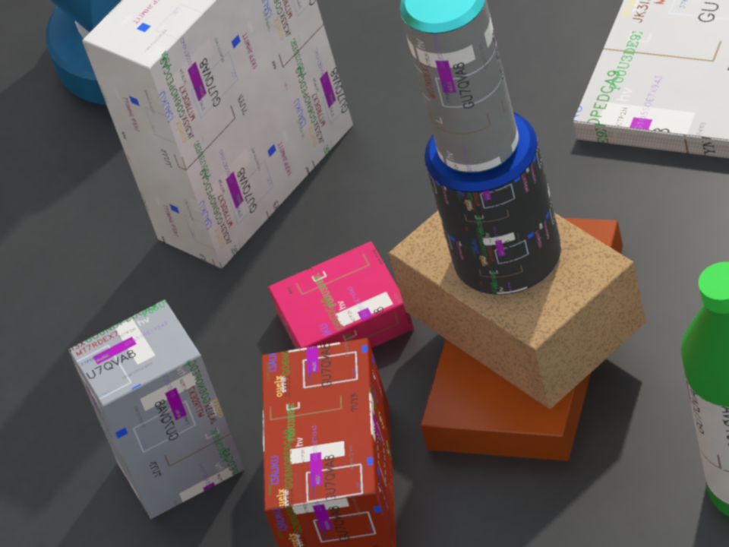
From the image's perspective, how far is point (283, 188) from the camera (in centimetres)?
219.9

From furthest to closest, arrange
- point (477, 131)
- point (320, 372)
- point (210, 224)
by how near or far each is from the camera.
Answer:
point (210, 224), point (320, 372), point (477, 131)

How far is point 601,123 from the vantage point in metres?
2.166

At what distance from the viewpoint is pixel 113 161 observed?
227.1 centimetres

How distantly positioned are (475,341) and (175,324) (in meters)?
0.204

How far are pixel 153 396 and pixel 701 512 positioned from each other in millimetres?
367

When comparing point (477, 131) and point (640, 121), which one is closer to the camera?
point (477, 131)

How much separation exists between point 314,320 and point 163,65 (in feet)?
0.685

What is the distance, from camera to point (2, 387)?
7.024ft

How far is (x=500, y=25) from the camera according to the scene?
2283 millimetres

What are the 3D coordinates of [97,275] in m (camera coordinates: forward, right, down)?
(2.195, -0.197, 0.001)

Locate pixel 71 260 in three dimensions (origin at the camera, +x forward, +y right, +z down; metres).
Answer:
(2.210, -0.218, -0.009)

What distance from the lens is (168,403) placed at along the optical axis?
196.7cm

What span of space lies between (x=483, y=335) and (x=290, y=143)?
273 millimetres

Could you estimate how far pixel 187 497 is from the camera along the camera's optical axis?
80.11 inches

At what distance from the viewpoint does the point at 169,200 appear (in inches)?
84.52

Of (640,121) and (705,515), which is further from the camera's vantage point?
(640,121)
